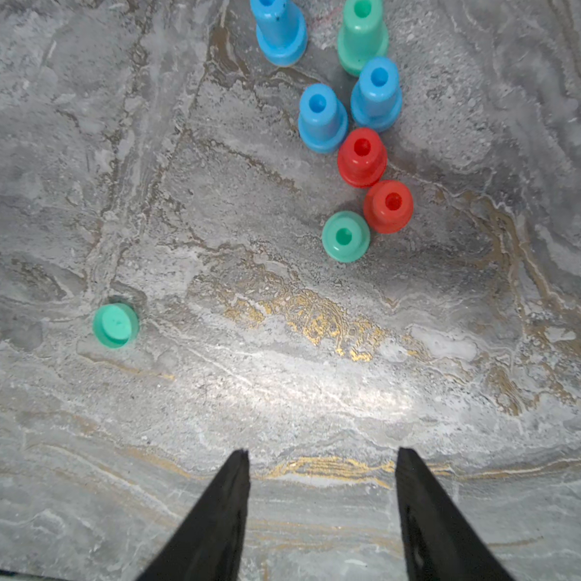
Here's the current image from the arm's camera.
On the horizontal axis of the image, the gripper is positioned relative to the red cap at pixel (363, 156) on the left.
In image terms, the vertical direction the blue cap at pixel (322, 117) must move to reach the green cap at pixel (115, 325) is down.
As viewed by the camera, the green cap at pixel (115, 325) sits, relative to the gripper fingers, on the left.
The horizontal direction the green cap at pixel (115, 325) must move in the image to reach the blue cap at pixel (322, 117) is right.
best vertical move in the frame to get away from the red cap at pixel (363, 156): down
